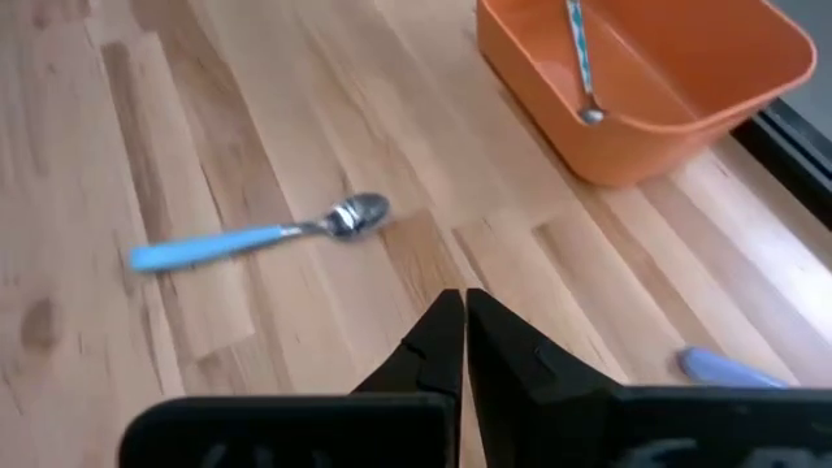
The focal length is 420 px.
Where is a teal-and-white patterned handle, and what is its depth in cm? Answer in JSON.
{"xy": [585, 63], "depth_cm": 33.9}
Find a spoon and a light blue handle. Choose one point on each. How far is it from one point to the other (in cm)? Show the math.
Spoon: pixel (356, 215), depth ≈ 26.7 cm
Light blue handle: pixel (169, 255), depth ≈ 25.2 cm
Difference in the image plane ≈ 11.4 cm
Depth difference = 26.7 - 25.2 = 1.5 cm
Straight-line distance = sqrt(difference in the image plane^2 + depth difference^2) = sqrt(11.4^2 + 1.5^2) = 11.5 cm
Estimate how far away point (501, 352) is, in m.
0.070
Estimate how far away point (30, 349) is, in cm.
23.4
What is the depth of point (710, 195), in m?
0.296
